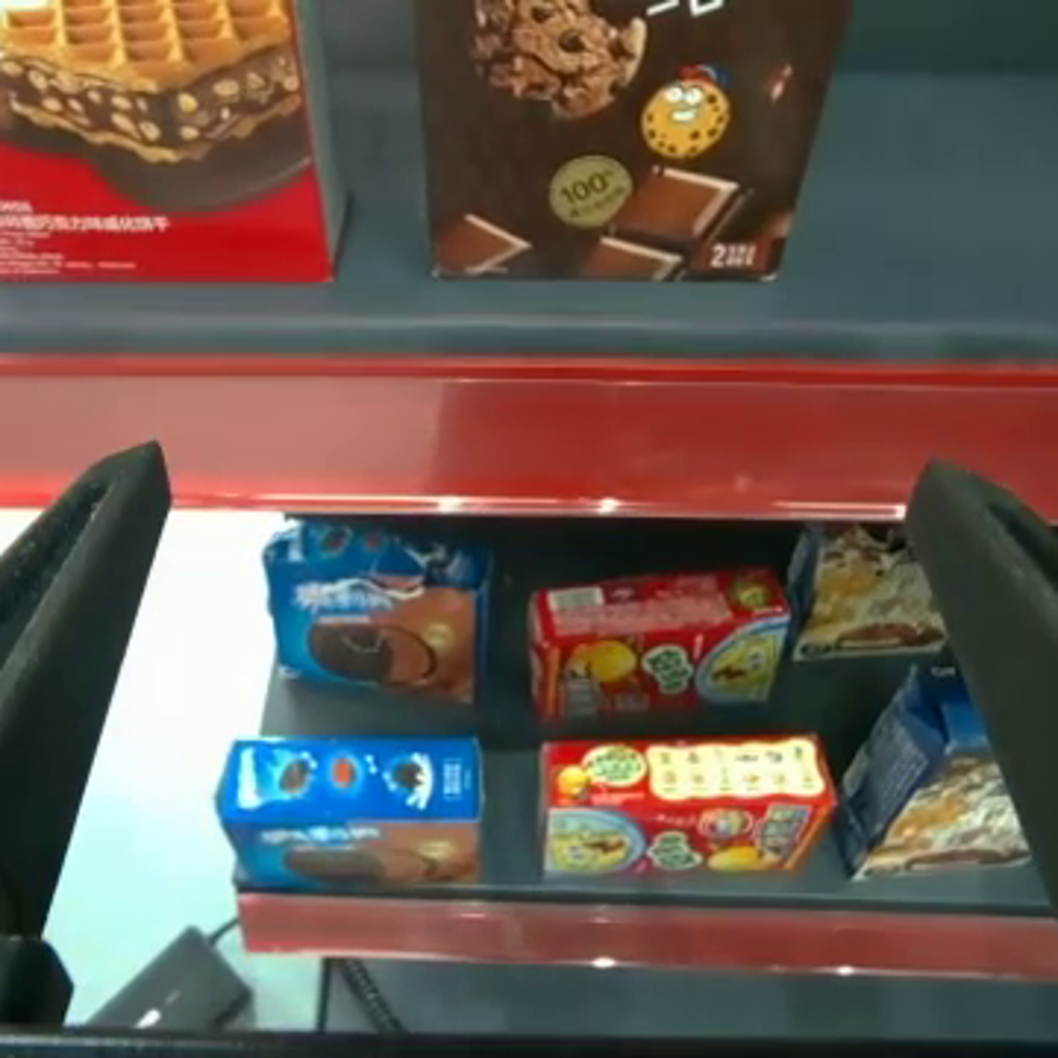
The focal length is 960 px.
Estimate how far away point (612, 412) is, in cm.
21.9
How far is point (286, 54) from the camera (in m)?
0.189
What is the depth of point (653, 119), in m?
0.197
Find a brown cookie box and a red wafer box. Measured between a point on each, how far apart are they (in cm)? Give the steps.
Brown cookie box: at (595, 186), depth ≈ 21.0 cm
Red wafer box: at (113, 119), depth ≈ 19.9 cm
Offset in the image plane ≈ 10.3 cm
Depth offset = 21.0 − 19.9 = 1.1 cm
Straight-line distance = √(offset in the image plane² + depth offset²) = √(10.3² + 1.1²) = 10.4 cm
